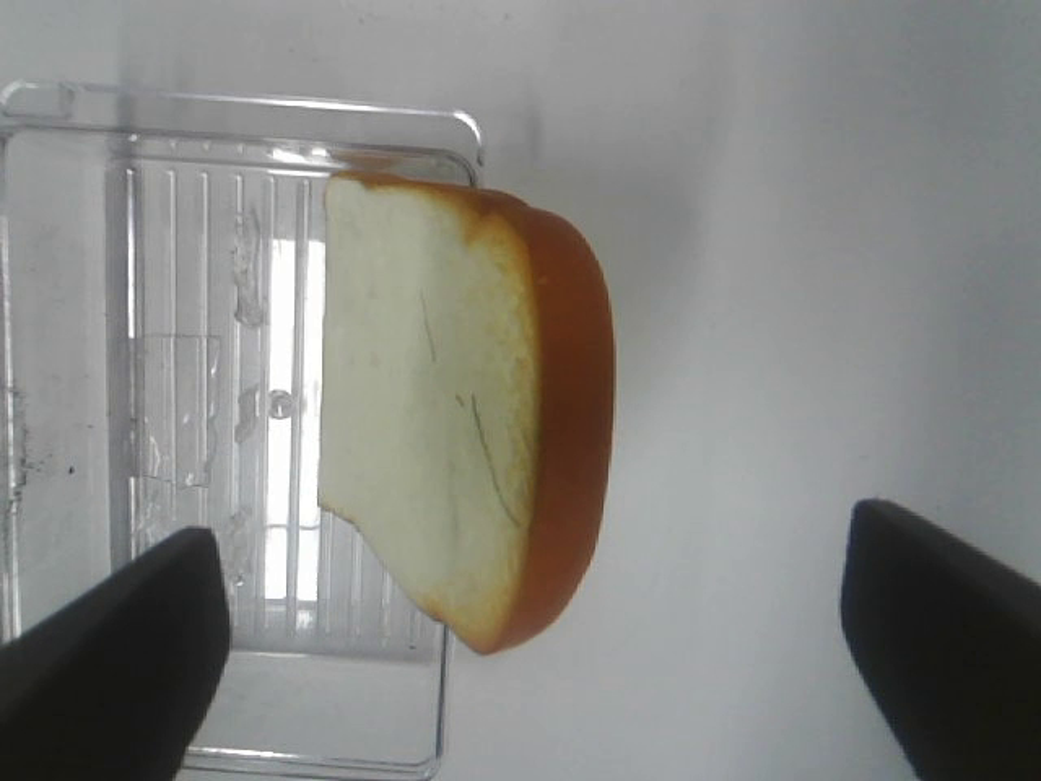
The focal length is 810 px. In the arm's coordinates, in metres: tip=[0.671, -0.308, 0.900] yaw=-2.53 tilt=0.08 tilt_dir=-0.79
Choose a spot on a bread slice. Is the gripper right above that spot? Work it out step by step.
Bread slice: at (467, 375)
Where the gripper would land: (519, 470)
Offset right in the picture: about -0.011 m
Offset up in the picture: about 0.010 m
Picture right, in the arm's axes = (cos(yaw), sin(yaw)) = (cos(-2.53), sin(-2.53)) = (-0.819, -0.574)
Picture up, in the arm's axes = (-sin(yaw), cos(yaw)) = (0.574, -0.819)
Move = offset right * picture right + offset up * picture up = -0.011 * (-0.819, -0.574) + 0.010 * (0.574, -0.819) = (0.015, -0.002) m
New position = tip + move = (0.671, -0.308) + (0.015, -0.002) = (0.686, -0.310) m
Distance to move = sqrt(0.015^2 + (-0.002)^2) = 0.015 m
Lined up (within 0.02 m)? 0.015 < 0.02, so yes
